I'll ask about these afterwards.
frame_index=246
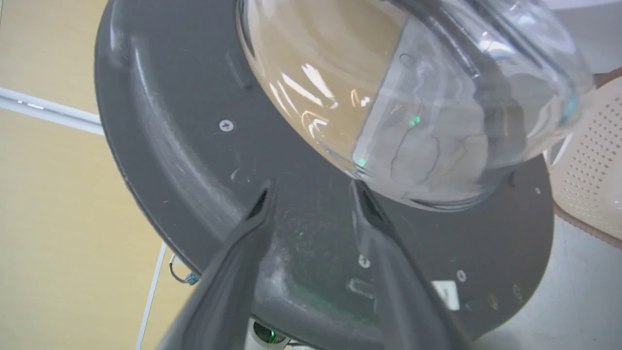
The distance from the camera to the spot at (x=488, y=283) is 17.1 cm.
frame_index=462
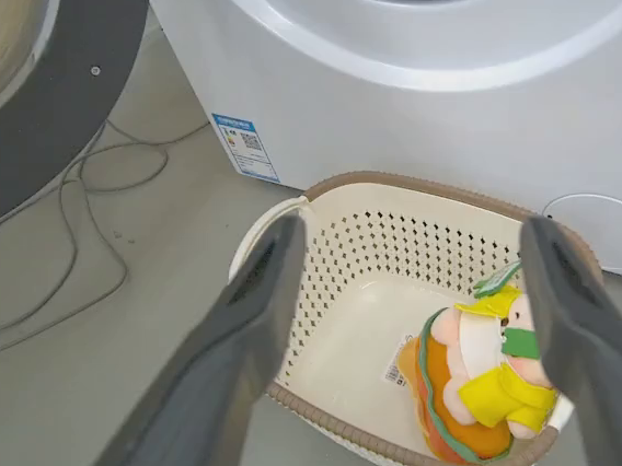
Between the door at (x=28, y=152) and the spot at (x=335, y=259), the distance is 30.4 cm.
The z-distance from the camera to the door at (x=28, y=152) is 50.7 cm.
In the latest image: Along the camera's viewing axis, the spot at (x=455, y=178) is 54.7 cm out.
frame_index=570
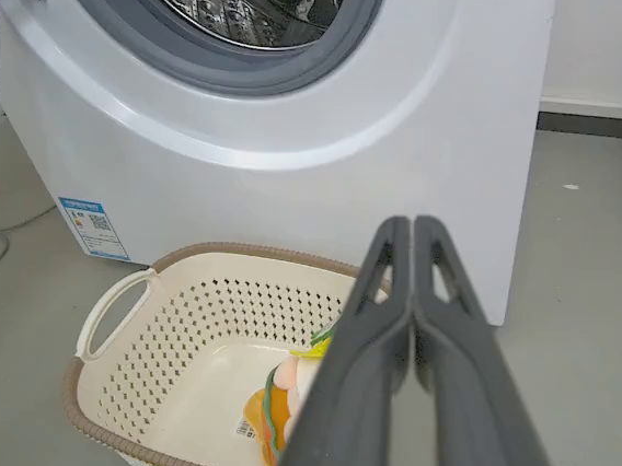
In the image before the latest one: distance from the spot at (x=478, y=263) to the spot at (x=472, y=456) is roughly 19.0 cm
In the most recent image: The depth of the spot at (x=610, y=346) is 63.9 cm.
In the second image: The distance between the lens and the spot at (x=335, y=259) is 60.3 cm.
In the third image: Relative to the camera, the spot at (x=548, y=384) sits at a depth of 61.7 cm.
